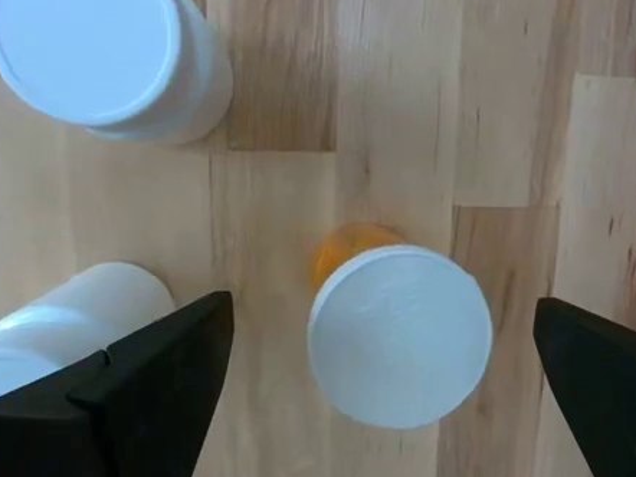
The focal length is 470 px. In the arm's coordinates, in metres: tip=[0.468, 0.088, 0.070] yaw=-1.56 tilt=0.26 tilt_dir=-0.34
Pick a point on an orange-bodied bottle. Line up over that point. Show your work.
Orange-bodied bottle: pixel (397, 334)
Spot straight below the gripper: (393, 322)
Offset right in the image ≈ 0.001 m
Offset up in the image ≈ -0.003 m
Image right, in the arm's axes = (cos(yaw), sin(yaw)) = (cos(-1.56), sin(-1.56)) = (0.011, -1.000)
Image up, in the arm's axes = (-sin(yaw), cos(yaw)) = (1.000, 0.011)
Move = offset right * image right + offset up * image up = 0.001 * (0.011, -1.000) + (-0.003) * (1.000, 0.011) = (-0.003, -0.001) m
New position = tip + move = (0.468, 0.088) + (-0.003, -0.001) = (0.465, 0.087) m
Length of the move = sqrt((-0.003)^2 + (-0.001)^2) = 0.003 m
Already lined up (within 0.02 m)? 0.003 < 0.02, so yes
